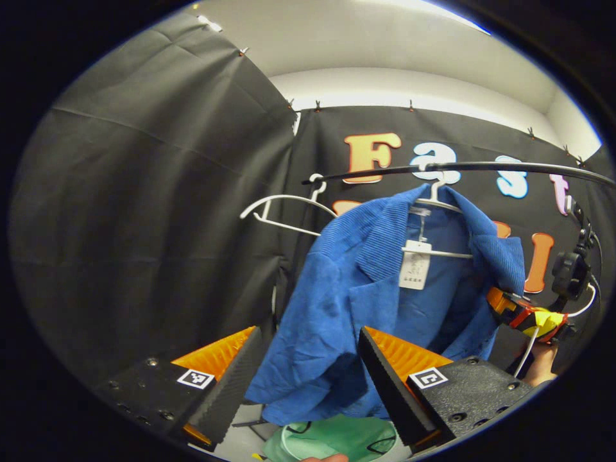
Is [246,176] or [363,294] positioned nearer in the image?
[363,294]

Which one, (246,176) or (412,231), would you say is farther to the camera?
(246,176)

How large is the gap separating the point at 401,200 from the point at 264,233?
0.795 m

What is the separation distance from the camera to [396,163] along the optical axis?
827mm

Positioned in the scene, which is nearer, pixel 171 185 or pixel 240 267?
pixel 171 185

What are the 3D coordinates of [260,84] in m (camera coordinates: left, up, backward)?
(0.242, 0.834, -0.758)

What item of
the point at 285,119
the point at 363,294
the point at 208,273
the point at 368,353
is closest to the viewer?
the point at 368,353

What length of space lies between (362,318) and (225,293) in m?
0.691

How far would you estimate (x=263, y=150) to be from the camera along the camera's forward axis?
91.8cm

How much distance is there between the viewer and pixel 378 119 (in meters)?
0.906

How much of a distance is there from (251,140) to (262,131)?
0.377 feet

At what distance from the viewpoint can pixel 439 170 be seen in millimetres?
313

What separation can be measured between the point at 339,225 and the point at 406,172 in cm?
20.8

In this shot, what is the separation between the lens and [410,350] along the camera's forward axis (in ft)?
0.319

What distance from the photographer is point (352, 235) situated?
315mm

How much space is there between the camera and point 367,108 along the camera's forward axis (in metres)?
0.942

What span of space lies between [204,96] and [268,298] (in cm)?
108.1

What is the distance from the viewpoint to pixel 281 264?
3.438ft

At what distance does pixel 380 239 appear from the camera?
11.45 inches

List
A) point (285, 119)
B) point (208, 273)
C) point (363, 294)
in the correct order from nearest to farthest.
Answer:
point (363, 294) < point (208, 273) < point (285, 119)

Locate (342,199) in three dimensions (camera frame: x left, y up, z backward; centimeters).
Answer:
(-15.9, 16.2, -91.8)

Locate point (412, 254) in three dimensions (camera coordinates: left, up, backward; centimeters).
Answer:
(-17.4, -4.4, -31.0)

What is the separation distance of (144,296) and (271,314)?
74.4 centimetres
